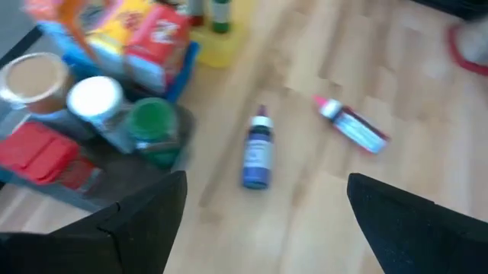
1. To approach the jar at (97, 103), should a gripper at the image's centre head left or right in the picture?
Left
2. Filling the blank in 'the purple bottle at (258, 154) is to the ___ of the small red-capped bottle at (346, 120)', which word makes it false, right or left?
Right
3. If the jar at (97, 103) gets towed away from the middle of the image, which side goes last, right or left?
Right
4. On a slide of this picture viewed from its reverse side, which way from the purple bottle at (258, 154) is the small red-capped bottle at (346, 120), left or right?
Left
